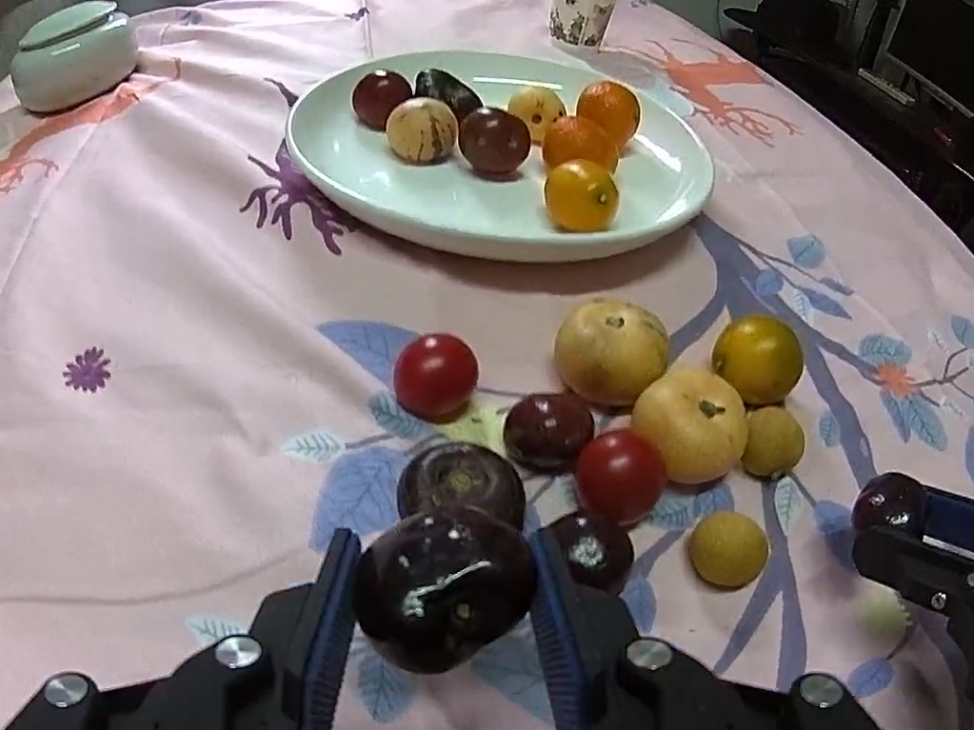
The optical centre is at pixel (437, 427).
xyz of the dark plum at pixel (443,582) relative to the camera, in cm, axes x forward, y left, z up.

(10.4, 0.0, -3.4)

